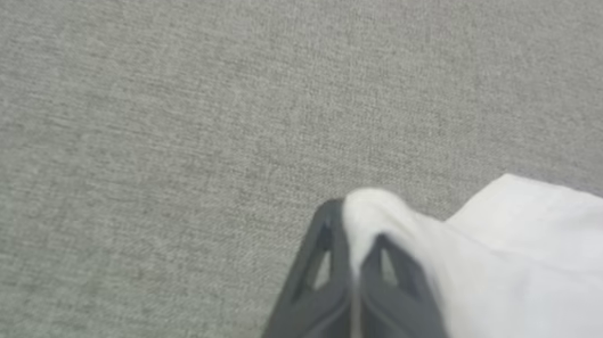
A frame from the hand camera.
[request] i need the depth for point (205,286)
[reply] roughly 0.150m
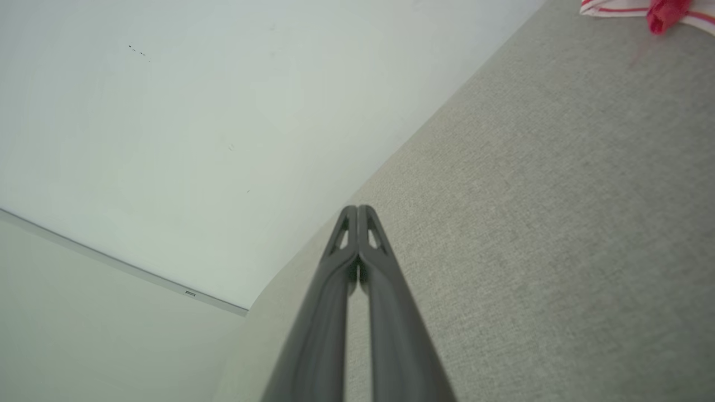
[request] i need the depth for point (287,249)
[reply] roughly 0.893m
